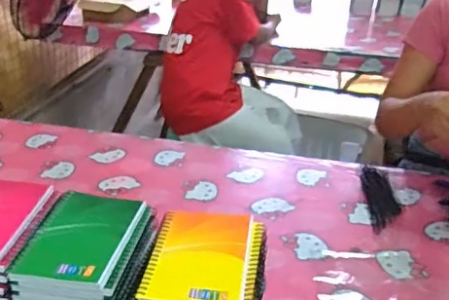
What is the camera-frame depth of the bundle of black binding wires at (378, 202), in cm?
109.6
